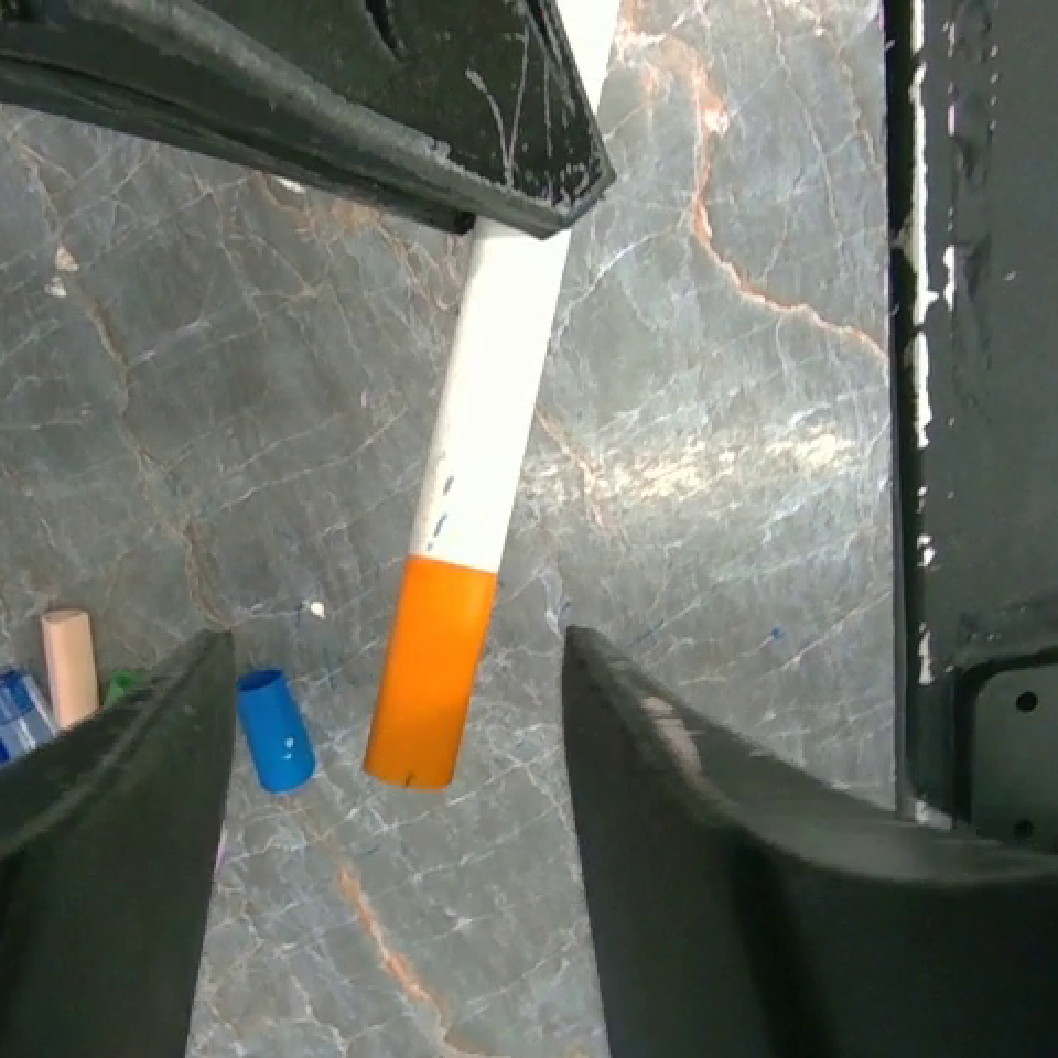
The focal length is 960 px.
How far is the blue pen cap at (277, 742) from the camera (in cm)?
25.8
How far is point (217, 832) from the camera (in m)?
0.132
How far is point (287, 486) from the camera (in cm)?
25.3
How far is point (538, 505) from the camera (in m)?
0.257
